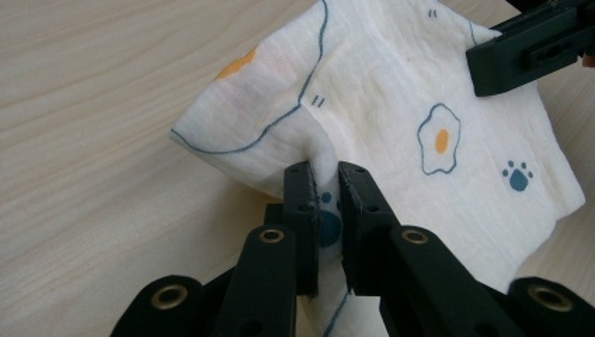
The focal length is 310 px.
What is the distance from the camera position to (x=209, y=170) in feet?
0.557

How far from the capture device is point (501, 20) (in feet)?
0.950

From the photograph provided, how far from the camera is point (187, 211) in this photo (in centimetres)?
15.8

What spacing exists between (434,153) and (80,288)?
162mm

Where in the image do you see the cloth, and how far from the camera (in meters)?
(421, 90), 0.124 meters

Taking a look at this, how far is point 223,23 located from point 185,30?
2.7cm

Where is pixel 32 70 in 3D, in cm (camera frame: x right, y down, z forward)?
(-15.3, -5.7, 17.5)

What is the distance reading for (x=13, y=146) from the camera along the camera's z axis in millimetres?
155

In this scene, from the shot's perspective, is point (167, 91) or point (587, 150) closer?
point (167, 91)

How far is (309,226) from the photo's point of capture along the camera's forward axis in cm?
7.5

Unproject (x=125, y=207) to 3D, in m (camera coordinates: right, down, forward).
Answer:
(-0.087, 0.019, 0.152)

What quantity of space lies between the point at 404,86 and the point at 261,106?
0.196ft

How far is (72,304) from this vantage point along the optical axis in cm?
13.1

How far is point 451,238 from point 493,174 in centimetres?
4.4

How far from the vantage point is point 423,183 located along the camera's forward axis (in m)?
0.114

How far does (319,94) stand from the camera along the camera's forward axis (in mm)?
103

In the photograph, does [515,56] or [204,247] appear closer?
[515,56]

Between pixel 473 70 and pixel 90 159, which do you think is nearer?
pixel 473 70
